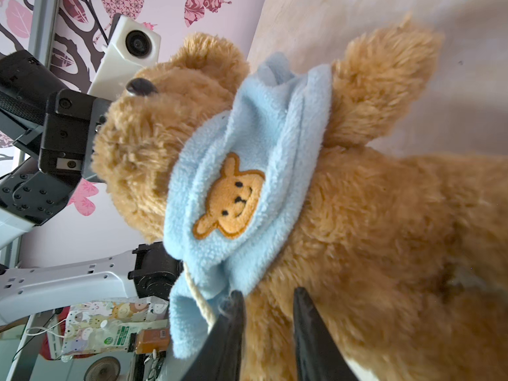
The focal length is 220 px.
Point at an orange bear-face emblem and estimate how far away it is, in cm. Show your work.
Pixel: (230, 197)
Edge pixels: (209, 193), (253, 213)
Span in the image = √((253 - 209)² + (213 - 193)²) = 48 px
Physical span ≈ 2.2 cm
Distance = focal length × physical span / span in the image = 220 × 2.2 / 48 = 10.1 cm
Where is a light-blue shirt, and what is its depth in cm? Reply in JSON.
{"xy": [250, 140], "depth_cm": 10.1}
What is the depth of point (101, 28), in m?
0.539
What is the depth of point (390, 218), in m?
0.097
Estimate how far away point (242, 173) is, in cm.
9.8
